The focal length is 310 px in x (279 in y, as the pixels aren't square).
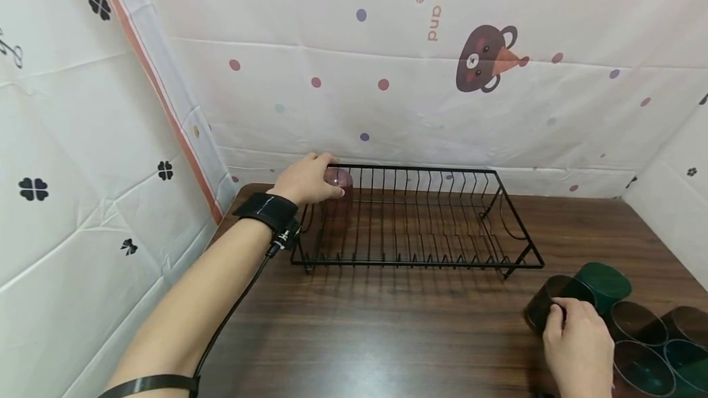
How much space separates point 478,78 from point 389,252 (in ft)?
1.270

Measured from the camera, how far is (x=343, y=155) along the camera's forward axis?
71.0 centimetres

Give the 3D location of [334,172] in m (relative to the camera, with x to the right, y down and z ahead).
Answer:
(-0.039, -0.061, 0.660)

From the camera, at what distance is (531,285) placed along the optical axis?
1.856 feet

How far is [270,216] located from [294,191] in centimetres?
7.6

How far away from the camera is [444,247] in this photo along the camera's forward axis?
0.595 meters

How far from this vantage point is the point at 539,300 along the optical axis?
49.0 cm

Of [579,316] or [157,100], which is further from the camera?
[157,100]

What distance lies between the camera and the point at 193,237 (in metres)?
0.691

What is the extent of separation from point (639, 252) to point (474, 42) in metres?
0.595

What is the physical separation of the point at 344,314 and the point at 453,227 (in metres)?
0.292

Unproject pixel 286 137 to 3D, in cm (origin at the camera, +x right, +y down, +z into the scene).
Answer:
(-14.2, -14.5, 68.1)

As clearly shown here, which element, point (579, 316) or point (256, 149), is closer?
point (579, 316)

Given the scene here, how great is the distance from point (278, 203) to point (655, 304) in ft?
2.284

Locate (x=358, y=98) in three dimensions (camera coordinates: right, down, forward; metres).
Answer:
(0.009, -0.210, 0.593)

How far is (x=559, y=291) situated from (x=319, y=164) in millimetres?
504

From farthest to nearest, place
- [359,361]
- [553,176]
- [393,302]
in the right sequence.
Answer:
[553,176]
[393,302]
[359,361]

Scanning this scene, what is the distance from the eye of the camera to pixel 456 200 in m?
0.688

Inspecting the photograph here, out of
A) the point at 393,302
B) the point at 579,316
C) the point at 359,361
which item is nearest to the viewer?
the point at 579,316

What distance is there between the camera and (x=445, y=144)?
659mm

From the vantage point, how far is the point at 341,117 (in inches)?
24.79

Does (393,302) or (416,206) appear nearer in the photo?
(393,302)

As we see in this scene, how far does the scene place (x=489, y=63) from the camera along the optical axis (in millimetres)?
525
